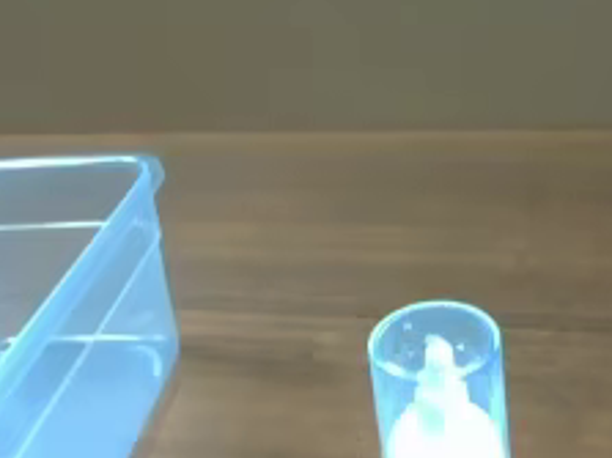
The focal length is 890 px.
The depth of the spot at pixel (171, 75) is 669 mm.
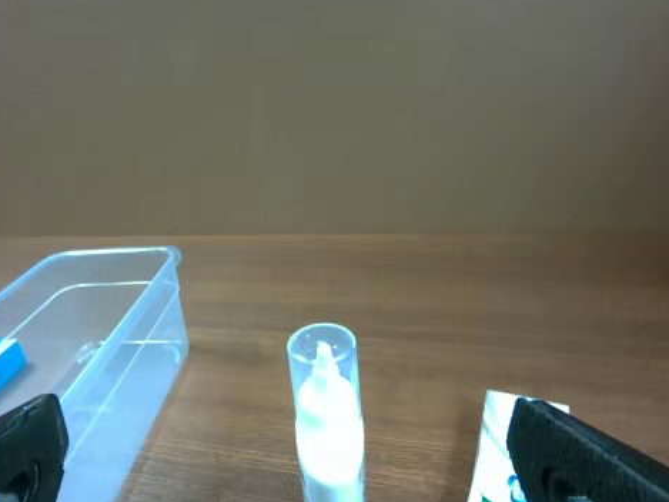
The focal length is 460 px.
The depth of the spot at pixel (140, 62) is 557 mm.
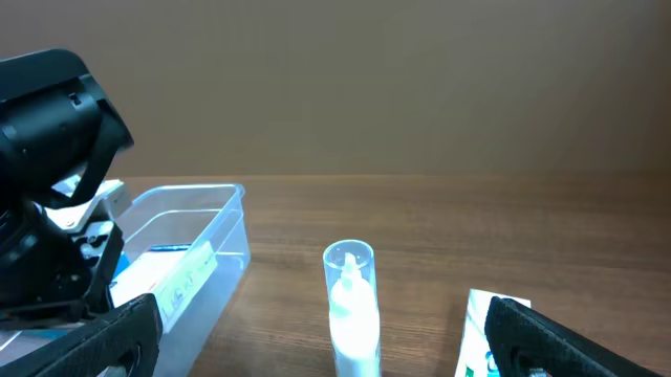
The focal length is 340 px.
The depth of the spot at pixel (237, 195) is 372 mm.
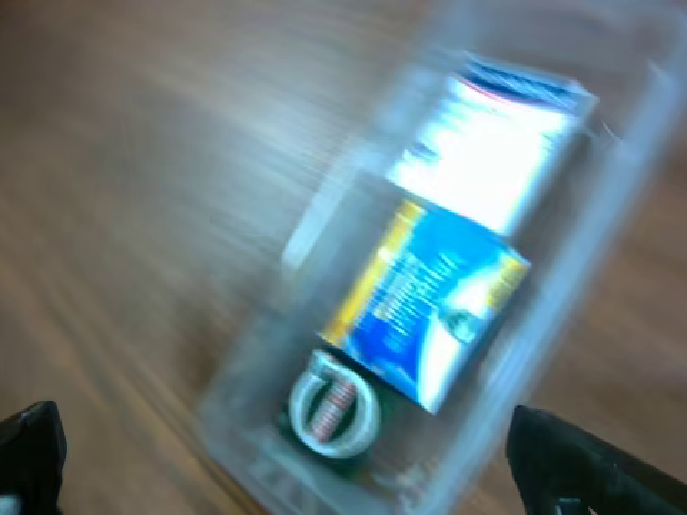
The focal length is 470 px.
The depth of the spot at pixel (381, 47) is 395 mm.
